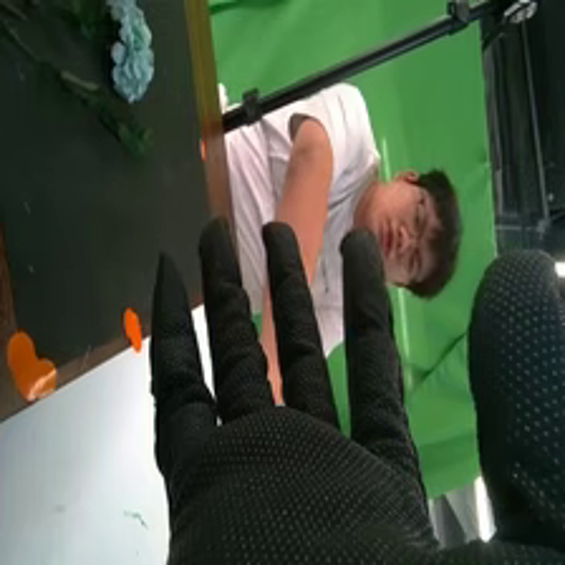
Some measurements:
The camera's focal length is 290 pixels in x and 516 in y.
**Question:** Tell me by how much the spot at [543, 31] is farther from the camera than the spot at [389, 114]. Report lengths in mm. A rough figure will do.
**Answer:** 1291 millimetres

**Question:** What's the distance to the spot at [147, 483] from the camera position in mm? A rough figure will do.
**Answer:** 220 millimetres

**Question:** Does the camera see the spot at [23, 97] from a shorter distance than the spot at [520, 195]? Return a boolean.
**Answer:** true

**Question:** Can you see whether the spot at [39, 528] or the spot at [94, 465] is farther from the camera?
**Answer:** the spot at [94, 465]

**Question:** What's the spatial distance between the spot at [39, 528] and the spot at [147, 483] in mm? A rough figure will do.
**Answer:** 85 millimetres

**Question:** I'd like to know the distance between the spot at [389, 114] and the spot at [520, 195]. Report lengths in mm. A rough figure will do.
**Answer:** 2634 millimetres

